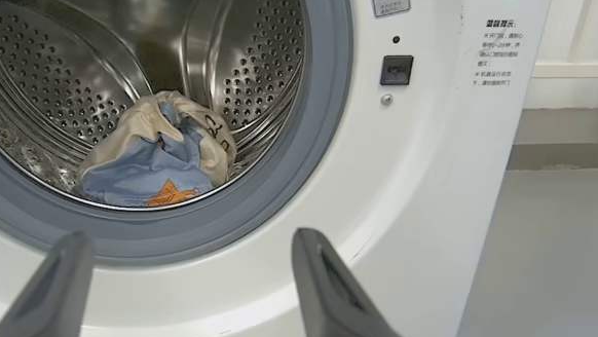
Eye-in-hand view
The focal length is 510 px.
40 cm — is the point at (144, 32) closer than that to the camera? No.
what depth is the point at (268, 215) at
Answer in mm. About 396 mm.
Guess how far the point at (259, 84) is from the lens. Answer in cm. About 66.5 cm.
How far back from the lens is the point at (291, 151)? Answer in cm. About 37.3 cm.
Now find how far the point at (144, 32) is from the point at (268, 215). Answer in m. About 0.347 m.
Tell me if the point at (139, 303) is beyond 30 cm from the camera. Yes.
